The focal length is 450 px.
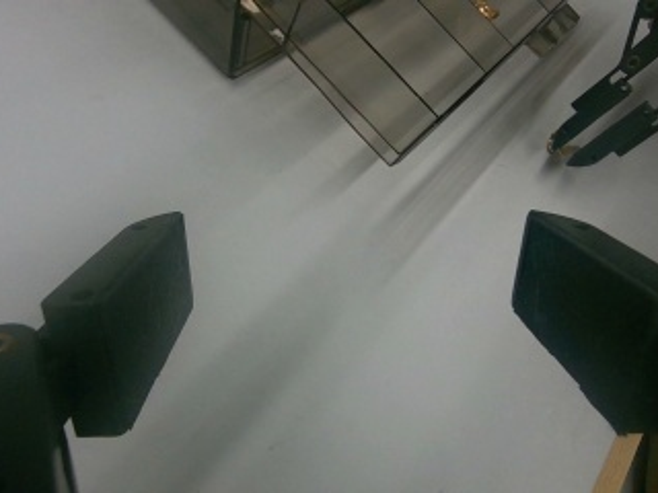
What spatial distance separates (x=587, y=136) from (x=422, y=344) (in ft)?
0.562

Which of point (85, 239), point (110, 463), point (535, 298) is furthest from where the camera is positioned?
point (85, 239)

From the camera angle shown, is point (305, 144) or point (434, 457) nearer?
point (434, 457)

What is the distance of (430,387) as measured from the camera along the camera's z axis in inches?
6.87

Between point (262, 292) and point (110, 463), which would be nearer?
point (110, 463)

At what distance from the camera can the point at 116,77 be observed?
18.8 centimetres

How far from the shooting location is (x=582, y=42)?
0.296 meters

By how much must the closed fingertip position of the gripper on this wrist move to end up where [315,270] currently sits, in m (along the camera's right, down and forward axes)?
(-0.009, 0.014, 0.072)

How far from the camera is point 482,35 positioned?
0.267m

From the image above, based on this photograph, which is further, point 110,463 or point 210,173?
point 210,173

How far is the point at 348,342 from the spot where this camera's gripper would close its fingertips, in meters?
0.077

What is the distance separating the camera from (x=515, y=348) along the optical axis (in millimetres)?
192

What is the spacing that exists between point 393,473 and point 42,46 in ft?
0.722

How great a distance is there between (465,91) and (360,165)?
3.34 inches

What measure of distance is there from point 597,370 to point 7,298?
0.552 ft

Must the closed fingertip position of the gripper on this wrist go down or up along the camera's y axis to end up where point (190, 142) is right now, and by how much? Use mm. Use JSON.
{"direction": "up", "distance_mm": 39}

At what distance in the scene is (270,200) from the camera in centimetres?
18.6

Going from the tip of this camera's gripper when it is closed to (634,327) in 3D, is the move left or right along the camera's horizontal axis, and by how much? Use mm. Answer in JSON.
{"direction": "right", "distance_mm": 48}

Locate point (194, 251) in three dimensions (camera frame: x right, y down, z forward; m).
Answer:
(-0.051, 0.002, 0.169)

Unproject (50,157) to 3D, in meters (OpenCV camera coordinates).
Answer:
(-0.106, -0.034, 0.167)

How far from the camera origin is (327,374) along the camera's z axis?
16.5 cm

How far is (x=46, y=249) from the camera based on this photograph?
0.505 ft

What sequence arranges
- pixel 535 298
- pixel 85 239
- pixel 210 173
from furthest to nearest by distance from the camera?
pixel 210 173 → pixel 85 239 → pixel 535 298

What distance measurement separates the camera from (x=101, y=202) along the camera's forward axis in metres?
0.166

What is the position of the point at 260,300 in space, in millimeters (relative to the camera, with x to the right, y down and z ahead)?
(-26, 21, 169)

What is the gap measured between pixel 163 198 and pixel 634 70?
21.5 cm

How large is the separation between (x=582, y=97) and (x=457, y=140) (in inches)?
2.48
